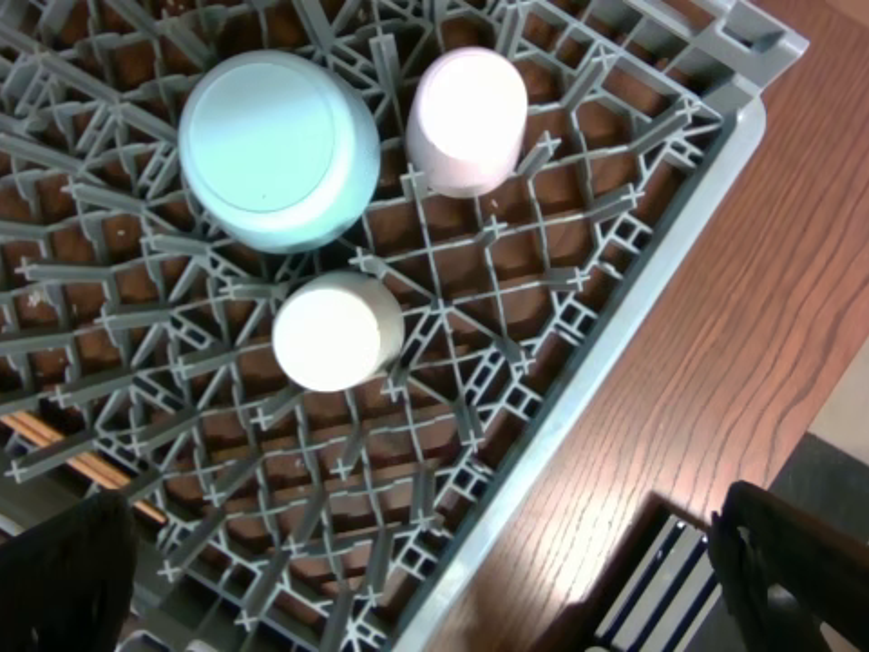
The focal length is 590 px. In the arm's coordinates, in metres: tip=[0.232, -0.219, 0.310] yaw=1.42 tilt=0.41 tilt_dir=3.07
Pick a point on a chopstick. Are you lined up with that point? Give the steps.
Chopstick: at (35, 431)
Spot straight below the gripper: (432, 363)
Offset right in the image ~ -0.280 m
Offset up in the image ~ -0.052 m
Image right, in the arm's axes = (cos(yaw), sin(yaw)) = (cos(1.42), sin(1.42)) = (0.150, 0.989)
Image up, in the arm's axes = (-sin(yaw), cos(yaw)) = (-0.989, 0.150)
Move = offset right * image right + offset up * image up = -0.280 * (0.150, 0.989) + (-0.052) * (-0.989, 0.150) = (0.009, -0.285) m
Goal = tip + move = (0.232, -0.219) + (0.009, -0.285) = (0.241, -0.504) m
Distance to move = sqrt(0.009**2 + (-0.285)**2) = 0.285 m
Lined up (within 0.02 m)? 0.285 >= 0.02, so no
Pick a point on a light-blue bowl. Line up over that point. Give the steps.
Light-blue bowl: at (277, 125)
Spot straight below the gripper: (432, 363)
Offset right in the image ~ -0.084 m
Offset up in the image ~ 0.136 m
Image right, in the arm's axes = (cos(yaw), sin(yaw)) = (cos(1.42), sin(1.42)) = (0.150, 0.989)
Image up, in the arm's axes = (-sin(yaw), cos(yaw)) = (-0.989, 0.150)
Move = offset right * image right + offset up * image up = -0.084 * (0.150, 0.989) + 0.136 * (-0.989, 0.150) = (-0.147, -0.063) m
Goal = tip + move = (0.232, -0.219) + (-0.147, -0.063) = (0.085, -0.282) m
Distance to move = sqrt((-0.147)**2 + (-0.063)**2) = 0.160 m
Lined up already (within 0.02 m)? 0.160 >= 0.02, so no
